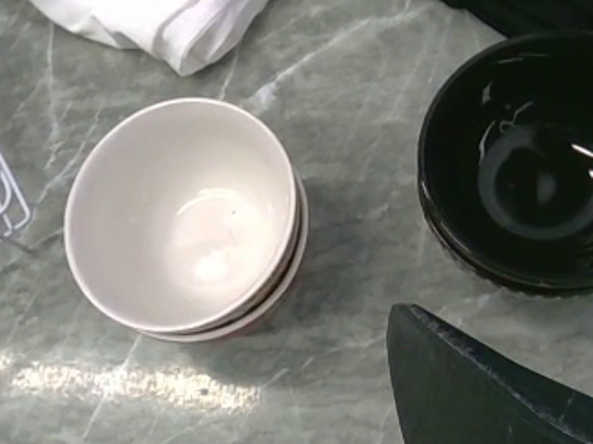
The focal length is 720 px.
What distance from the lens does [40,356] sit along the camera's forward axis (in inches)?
15.85

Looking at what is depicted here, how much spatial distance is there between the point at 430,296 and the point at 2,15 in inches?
14.24

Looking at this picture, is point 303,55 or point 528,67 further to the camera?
point 303,55

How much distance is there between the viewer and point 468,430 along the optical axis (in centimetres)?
10.6

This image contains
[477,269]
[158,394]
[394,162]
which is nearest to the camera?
[477,269]

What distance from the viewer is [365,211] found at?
405mm

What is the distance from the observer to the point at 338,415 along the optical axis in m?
0.37

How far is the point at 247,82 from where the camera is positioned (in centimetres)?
44.7

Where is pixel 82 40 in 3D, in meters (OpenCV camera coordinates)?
(-0.148, -0.126, 0.481)

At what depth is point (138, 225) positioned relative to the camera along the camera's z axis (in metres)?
0.37

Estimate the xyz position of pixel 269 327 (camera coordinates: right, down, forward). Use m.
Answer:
(-0.015, 0.057, 0.389)

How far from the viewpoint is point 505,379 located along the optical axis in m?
0.10

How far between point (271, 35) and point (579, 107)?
0.640 feet

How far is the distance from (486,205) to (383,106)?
10.4cm

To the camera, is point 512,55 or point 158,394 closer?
point 512,55

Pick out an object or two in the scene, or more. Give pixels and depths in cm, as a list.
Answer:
- dark bowl (564, 162): 35.3 cm

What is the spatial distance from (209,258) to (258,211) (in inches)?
1.43

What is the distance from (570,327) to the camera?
36.8 centimetres
